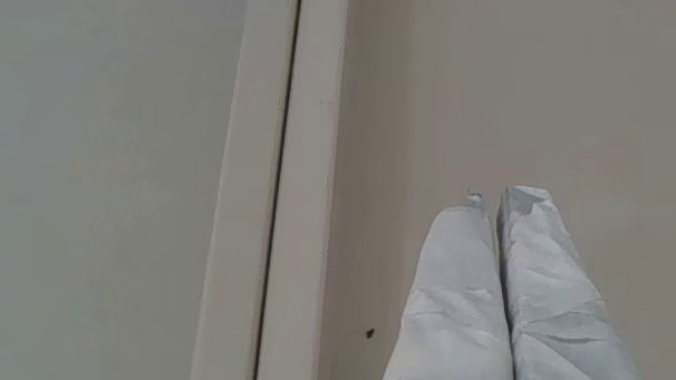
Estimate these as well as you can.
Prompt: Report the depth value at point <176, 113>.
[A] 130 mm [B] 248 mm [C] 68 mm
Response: [B] 248 mm

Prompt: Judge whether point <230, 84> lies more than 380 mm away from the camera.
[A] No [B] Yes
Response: [A] No

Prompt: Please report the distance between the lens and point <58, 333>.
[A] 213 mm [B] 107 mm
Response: [A] 213 mm

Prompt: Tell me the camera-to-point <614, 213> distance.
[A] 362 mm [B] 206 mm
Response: [B] 206 mm

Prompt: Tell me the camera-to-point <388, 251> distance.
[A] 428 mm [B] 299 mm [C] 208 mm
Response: [C] 208 mm

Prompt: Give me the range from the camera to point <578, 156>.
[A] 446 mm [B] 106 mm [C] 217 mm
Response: [C] 217 mm

